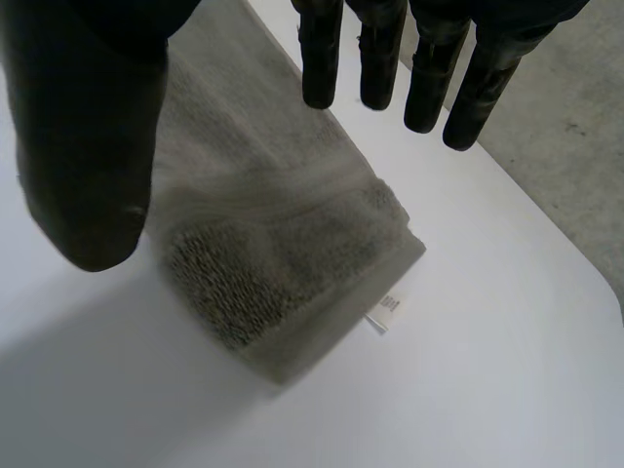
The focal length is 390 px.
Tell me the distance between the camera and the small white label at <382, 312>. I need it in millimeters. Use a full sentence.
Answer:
The distance between the lens and the small white label at <382, 312> is 244 mm.
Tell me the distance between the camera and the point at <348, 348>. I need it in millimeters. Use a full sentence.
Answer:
The distance between the lens and the point at <348, 348> is 211 mm.
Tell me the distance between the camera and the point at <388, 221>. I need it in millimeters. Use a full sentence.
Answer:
The distance between the lens and the point at <388, 221> is 310 mm.
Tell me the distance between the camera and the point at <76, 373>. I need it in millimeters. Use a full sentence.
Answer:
The distance between the lens and the point at <76, 373> is 139 mm.
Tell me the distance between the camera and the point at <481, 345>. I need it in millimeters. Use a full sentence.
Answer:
The distance between the lens and the point at <481, 345> is 281 mm.
